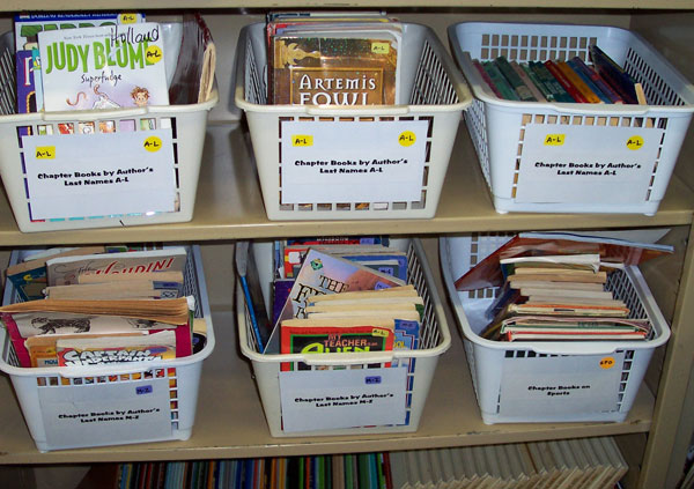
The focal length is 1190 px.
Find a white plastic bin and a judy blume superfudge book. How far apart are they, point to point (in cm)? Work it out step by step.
White plastic bin: at (414, 111), depth ≈ 124.9 cm
Judy blume superfudge book: at (103, 67), depth ≈ 128.5 cm
Offset across the image ≈ 33.7 cm
Depth offset = 128.5 - 124.9 = 3.6 cm
Straight-line distance = √(offset across the image² + depth offset²) = √(33.7² + 3.6²) = 33.9 cm
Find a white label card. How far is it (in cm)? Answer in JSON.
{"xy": [100, 173], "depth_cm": 126.5}
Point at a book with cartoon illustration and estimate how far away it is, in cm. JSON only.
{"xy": [327, 282], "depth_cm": 147.4}
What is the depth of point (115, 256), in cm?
147.9
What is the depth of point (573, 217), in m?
1.35
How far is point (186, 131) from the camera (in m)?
1.26
